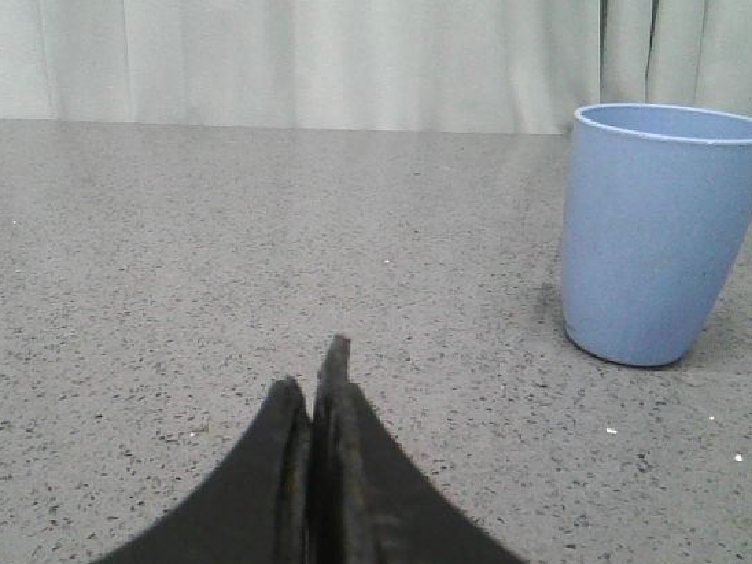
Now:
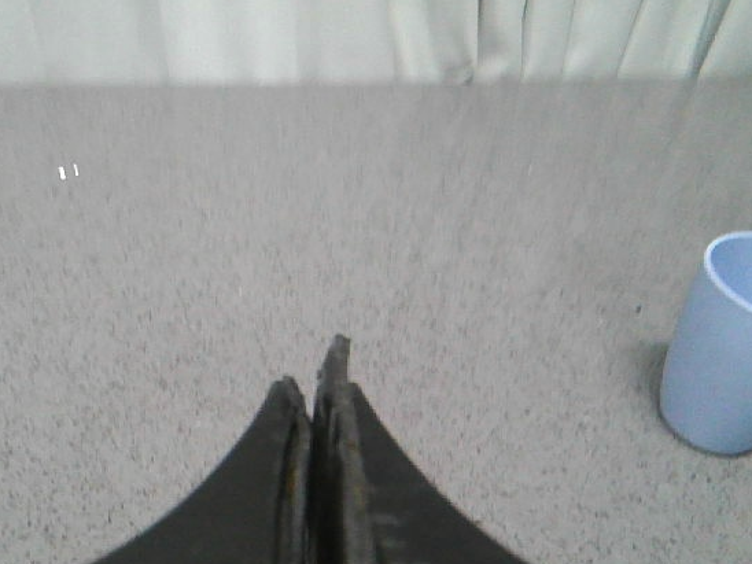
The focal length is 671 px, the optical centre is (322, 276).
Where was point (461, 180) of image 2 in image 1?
hidden
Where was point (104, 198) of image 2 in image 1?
[232, 185]
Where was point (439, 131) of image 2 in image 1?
[564, 165]
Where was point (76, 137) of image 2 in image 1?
[209, 153]
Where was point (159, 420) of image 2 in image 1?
[280, 312]
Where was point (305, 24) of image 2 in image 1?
[428, 76]
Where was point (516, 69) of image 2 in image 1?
hidden
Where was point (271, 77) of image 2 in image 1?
[391, 128]
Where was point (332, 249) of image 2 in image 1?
[459, 224]
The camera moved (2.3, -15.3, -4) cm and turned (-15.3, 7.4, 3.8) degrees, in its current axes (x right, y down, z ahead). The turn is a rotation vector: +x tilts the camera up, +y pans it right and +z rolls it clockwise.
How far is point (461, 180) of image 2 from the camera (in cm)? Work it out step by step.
Match in image 1: hidden, so can't triangulate
Depth: about 60.9 cm
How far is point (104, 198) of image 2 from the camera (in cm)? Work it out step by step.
Match in image 1: (232, 185)
Lens distortion: small
Corrected for the turn = (232, 185) rotated by (15.3, -7.4, -3.8) degrees = (118, -5)
Shift in y = -5 - 198 = -203 px
Pixels from centre = -5 - 276 = -281 px
Depth = (focal length * move down - pixels from centre * move ahead) / shift = (671 * (-15.3) - (-281) * (-4)) / (-203) = (-10266.3 - 1124) / (-203) = -11390.3 / (-203) = 56.1 cm
